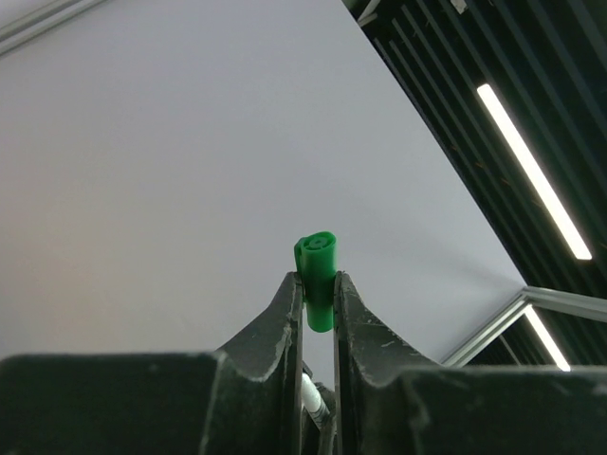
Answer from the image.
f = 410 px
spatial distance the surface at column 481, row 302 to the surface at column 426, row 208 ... 25.7 cm
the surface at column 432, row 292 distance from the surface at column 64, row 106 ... 83.2 cm
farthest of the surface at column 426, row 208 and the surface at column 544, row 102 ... The surface at column 544, row 102
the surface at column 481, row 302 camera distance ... 92.3 cm
